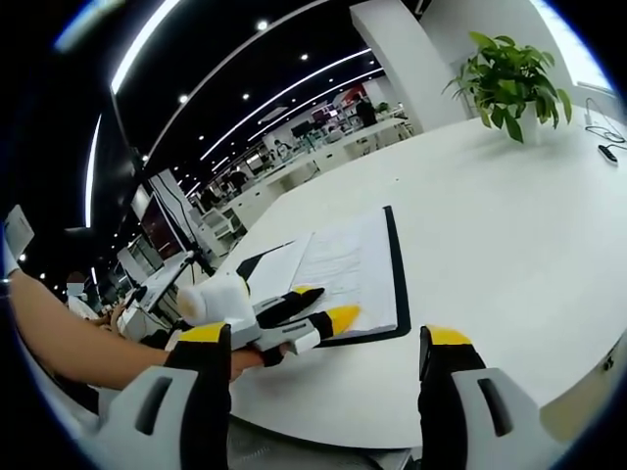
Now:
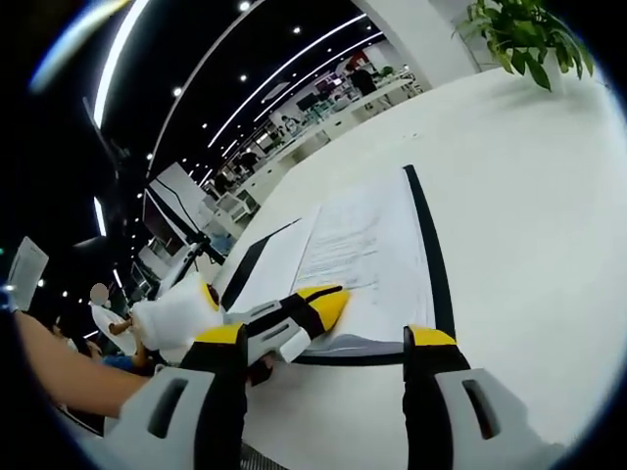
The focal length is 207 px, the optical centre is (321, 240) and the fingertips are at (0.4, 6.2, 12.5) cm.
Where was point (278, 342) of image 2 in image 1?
[296, 335]
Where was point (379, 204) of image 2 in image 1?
[361, 235]
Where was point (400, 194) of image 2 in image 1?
[378, 229]
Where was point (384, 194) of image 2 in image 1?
[366, 228]
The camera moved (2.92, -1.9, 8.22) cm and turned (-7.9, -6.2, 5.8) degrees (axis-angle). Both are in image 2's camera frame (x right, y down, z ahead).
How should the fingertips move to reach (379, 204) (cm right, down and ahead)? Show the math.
In image 1: (361, 235)
Lens distortion: small
With the camera's turn undone = (361, 235) rotated by (7.9, 6.2, -5.8) degrees = (383, 200)
Shift in x = 383 - 379 = 4 px, too small to triangulate
Estimated depth ~ 29.6 cm
Right of the camera ~ 8.6 cm
Down from the camera ~ -5.4 cm
Offset = (right, down, depth) - fingertips = (8.6, -5.4, 29.6) - (0.4, 6.2, 12.5) = (8.2, -11.6, 17.1) cm
Is that point where the fingertips would close? no
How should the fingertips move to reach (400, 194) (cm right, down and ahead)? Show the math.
In image 1: (378, 229)
Lens distortion: small
With the camera's turn undone = (378, 229) rotated by (7.9, 6.2, -5.8) degrees = (401, 192)
Shift in y = 192 - 194 = -2 px, too small to triangulate
Estimated depth ~ 28.3 cm
Right of the camera ~ 11.5 cm
Down from the camera ~ -6.8 cm
Offset = (right, down, depth) - fingertips = (11.5, -6.8, 28.3) - (0.4, 6.2, 12.5) = (11.1, -13.0, 15.8) cm
Is that point where the fingertips would close? no
